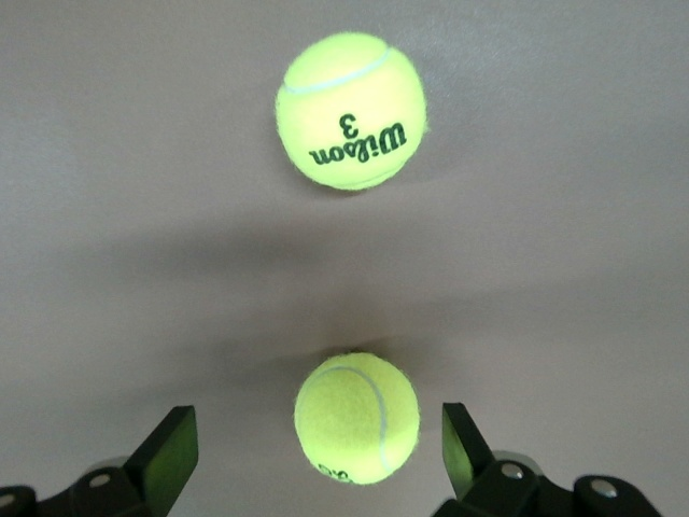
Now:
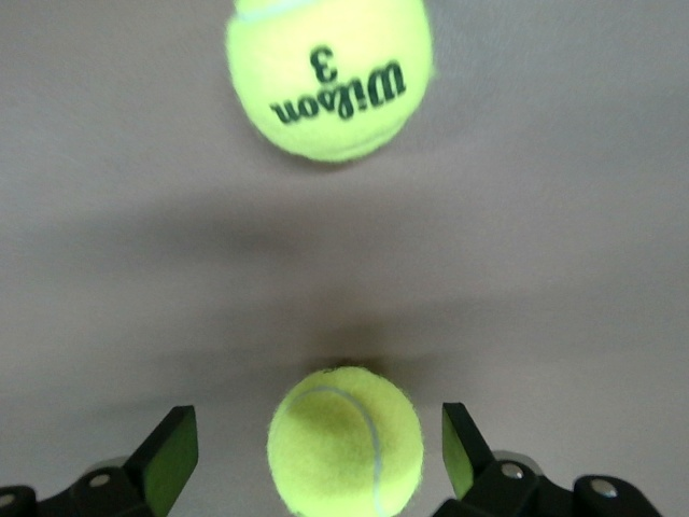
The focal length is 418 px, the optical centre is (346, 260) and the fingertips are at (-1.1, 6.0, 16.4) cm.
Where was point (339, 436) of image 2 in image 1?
[353, 402]
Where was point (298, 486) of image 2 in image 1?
[321, 441]
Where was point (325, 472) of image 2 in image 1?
[343, 429]
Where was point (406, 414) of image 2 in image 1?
[406, 388]
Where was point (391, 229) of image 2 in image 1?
[394, 242]
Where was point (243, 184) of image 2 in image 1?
[279, 205]
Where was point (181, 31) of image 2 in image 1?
[235, 89]
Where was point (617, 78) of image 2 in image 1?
[586, 122]
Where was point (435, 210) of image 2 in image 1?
[430, 227]
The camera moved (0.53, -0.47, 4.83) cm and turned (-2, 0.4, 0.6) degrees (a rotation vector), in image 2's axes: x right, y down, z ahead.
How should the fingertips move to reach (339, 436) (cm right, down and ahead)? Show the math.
Match in image 1: (353, 402)
Lens distortion: small
Without the rotation = (353, 402) rotated by (2, -0.4, -0.6) degrees = (351, 386)
Shift in y = 386 - 436 = -50 px
Pixels from centre = 386 - 260 = 126 px
Depth = (focal length × move down - pixels from centre × move ahead) / shift = (418 × (-0.47) - 126 × 4.83) / (-50) = (-196.46 - 608.58) / (-50) = -805.04 / (-50) = 16.1 cm
Right of the camera = (x - centre x) × depth / focal length = (339 - 346) × 16.1 / 418 = -0.3 cm
Down from the camera = (y - centre y) × depth / focal length = (436 - 260) × 16.1 / 418 = 6.8 cm
Offset = (right, down, depth) - fingertips = (-0.3, 6.8, 16.1) - (-1.1, 6.0, 16.4) = (0.8, 0.8, -0.3) cm
Would the fingertips close on that exact spot? yes
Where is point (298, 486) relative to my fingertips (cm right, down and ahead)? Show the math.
Match in image 1: (321, 441)
Lens distortion: small
Without the rotation = (321, 441) rotated by (2, -0.4, -0.6) degrees = (320, 424)
Shift in y = 424 - 486 = -62 px
Pixels from centre = 424 - 260 = 164 px
Depth = (focal length × move down - pixels from centre × move ahead) / shift = (418 × (-0.47) - 164 × 4.83) / (-62) = (-196.46 - 792.12) / (-62) = -988.58 / (-62) = 15.9 cm
Right of the camera = (x - centre x) × depth / focal length = (298 - 346) × 15.9 / 418 = -1.8 cm
Down from the camera = (y - centre y) × depth / focal length = (486 - 260) × 15.9 / 418 = 8.6 cm
Offset = (right, down, depth) - fingertips = (-1.8, 8.6, 15.9) - (-1.1, 6.0, 16.4) = (-0.7, 2.6, -0.5) cm
Would the fingertips close on that exact spot? no
